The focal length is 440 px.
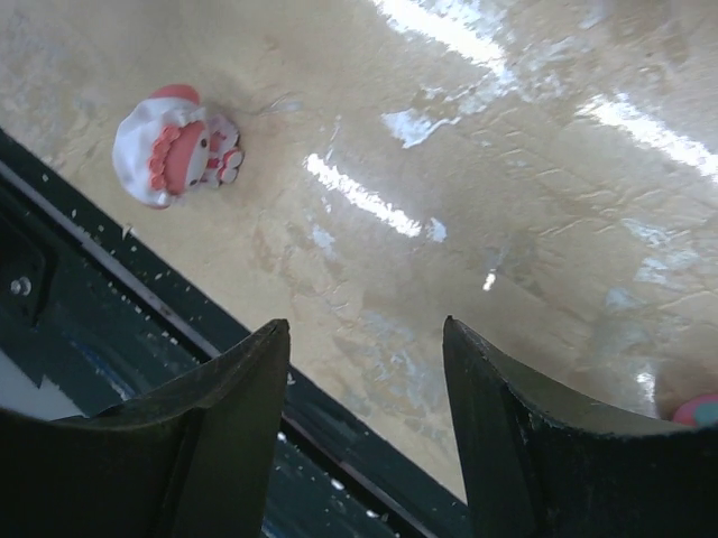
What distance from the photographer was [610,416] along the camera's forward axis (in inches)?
2.67

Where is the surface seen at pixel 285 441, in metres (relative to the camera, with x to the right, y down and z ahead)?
(-0.048, 0.095, 0.254)

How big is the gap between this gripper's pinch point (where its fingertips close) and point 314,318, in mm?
89

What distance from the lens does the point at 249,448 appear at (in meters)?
0.100

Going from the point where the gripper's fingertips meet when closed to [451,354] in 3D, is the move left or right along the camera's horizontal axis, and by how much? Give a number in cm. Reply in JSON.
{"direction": "right", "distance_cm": 2.6}

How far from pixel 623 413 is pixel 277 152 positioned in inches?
7.75

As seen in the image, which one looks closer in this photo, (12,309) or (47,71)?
(47,71)

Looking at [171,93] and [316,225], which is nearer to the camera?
[171,93]

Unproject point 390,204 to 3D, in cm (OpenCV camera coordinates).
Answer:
(1.1, -3.3, 20.5)

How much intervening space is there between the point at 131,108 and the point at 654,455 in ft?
0.992

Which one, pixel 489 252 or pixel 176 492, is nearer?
pixel 176 492

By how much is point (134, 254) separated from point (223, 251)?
81mm

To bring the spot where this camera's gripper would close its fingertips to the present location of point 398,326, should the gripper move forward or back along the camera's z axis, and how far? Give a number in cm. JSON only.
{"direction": "forward", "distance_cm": 6.5}

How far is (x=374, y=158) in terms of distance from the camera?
0.671ft

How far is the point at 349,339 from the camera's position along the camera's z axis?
0.227 m

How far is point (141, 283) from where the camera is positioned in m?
0.292

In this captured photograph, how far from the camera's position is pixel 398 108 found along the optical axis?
0.195 metres

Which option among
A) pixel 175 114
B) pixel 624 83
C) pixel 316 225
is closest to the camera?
pixel 624 83

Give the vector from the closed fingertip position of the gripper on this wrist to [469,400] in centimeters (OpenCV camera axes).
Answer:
(2.6, 1.3, -4.1)

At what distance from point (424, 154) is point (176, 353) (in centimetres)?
19.8

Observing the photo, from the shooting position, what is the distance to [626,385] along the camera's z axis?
0.176 metres

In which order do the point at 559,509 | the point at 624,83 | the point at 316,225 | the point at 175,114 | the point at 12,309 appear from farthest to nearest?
the point at 12,309 > the point at 316,225 > the point at 175,114 > the point at 624,83 > the point at 559,509

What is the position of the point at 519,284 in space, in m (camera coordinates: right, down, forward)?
(0.065, 0.004, 0.187)

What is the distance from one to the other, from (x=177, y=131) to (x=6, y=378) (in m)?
0.324

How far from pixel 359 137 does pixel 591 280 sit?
119mm

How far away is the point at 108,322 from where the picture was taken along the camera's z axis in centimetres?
30.1

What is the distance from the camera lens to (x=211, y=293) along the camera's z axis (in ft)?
0.859
